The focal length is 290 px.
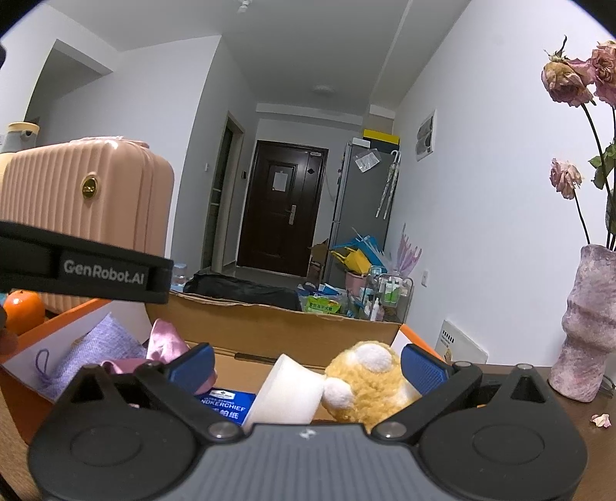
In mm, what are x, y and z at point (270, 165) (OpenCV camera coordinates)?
(-619, -1782, 4285)

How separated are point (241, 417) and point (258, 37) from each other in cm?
307.4

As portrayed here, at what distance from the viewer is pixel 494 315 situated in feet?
2.896

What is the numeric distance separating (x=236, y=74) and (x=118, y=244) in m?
3.462

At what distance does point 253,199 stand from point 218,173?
1116mm

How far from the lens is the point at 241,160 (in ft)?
12.472

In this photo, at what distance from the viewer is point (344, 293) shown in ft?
8.575

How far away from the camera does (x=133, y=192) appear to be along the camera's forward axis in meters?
0.267

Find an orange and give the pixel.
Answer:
(23, 310)

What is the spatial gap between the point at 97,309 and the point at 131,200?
127 mm

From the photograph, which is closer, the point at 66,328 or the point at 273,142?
the point at 66,328

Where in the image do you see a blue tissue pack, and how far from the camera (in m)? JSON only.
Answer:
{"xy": [227, 405], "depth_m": 0.190}

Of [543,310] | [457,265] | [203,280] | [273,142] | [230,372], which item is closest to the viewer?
[230,372]

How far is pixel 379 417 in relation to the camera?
0.142m

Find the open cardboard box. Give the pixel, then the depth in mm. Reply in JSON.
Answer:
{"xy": [277, 327], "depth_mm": 314}

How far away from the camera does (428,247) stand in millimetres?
1638

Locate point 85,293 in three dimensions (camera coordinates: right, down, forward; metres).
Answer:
(-0.077, 0.005, 0.077)

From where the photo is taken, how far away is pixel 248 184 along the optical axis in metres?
4.341

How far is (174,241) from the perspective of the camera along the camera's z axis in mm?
2462

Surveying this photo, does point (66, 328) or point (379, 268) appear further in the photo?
point (379, 268)
